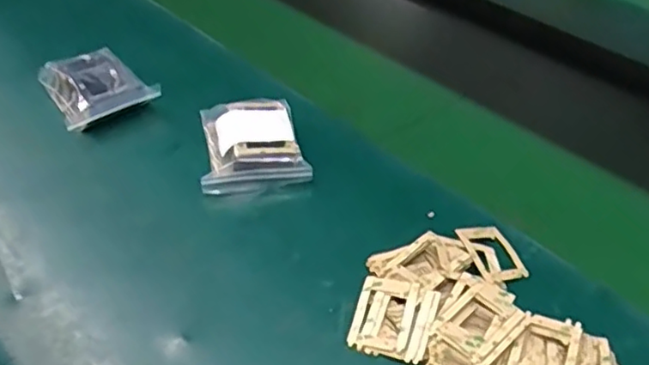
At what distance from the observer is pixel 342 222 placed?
1.612 feet

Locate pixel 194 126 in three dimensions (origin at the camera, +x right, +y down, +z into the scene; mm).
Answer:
(-119, -51, 572)

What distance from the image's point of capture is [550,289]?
44.4 cm

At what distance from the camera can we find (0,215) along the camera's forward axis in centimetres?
50.9

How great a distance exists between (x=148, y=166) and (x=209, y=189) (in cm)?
7.5

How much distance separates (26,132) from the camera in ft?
1.930

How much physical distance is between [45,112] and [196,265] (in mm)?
259

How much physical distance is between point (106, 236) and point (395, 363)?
0.247 meters

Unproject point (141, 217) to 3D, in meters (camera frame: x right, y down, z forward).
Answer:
(-0.149, 0.029, 0.512)

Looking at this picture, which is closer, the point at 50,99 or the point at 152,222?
the point at 152,222

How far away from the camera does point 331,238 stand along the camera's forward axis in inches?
19.01

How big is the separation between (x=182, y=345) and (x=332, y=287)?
0.360 feet

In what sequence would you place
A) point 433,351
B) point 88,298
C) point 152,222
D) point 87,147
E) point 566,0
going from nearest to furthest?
point 433,351, point 88,298, point 152,222, point 87,147, point 566,0

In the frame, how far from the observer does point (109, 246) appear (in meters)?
0.487

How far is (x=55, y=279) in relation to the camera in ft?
1.514

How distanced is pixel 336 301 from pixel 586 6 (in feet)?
4.675

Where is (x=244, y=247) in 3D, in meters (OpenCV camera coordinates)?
(-0.061, 0.050, 0.476)

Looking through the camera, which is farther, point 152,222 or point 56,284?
point 152,222

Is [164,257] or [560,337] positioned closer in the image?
[560,337]

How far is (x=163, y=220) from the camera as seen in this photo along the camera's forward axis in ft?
1.669

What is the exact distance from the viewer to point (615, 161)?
123.0 centimetres

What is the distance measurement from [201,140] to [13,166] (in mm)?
163

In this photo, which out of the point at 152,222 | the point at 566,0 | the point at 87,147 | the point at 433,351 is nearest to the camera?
the point at 433,351
